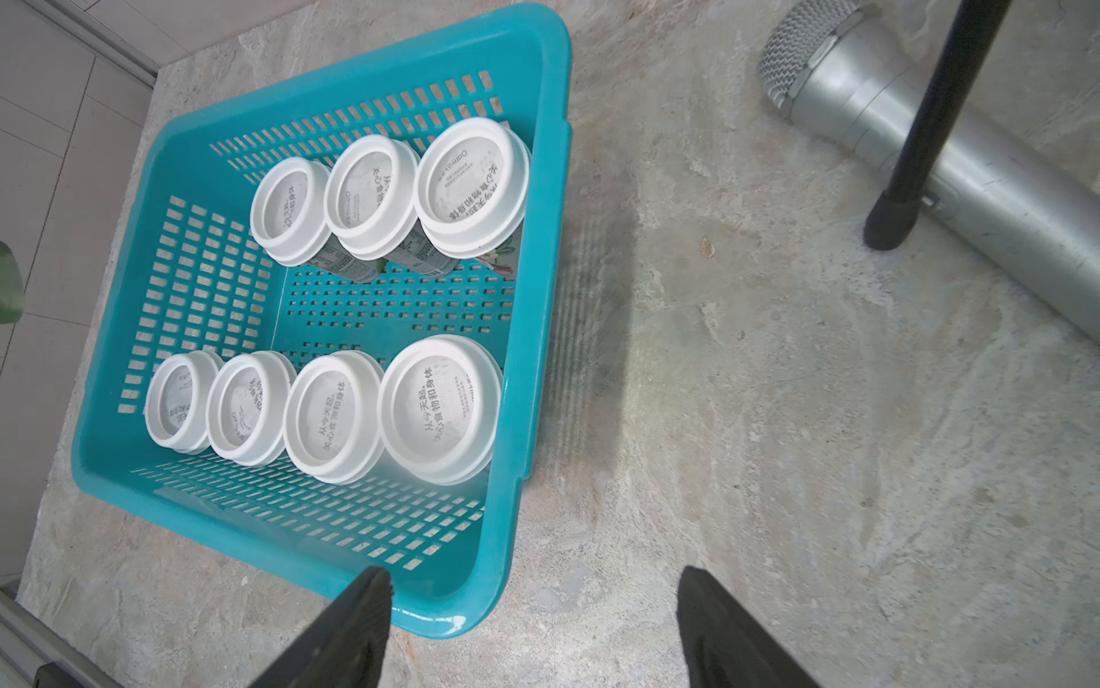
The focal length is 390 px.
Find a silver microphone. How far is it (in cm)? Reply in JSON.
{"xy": [842, 79], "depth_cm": 18.6}
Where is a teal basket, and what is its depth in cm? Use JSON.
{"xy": [200, 292], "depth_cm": 33.4}
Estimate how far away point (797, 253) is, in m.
0.22
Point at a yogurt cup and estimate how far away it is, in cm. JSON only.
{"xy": [292, 233], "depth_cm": 26.2}
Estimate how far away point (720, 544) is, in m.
0.21
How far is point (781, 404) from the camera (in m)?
0.21
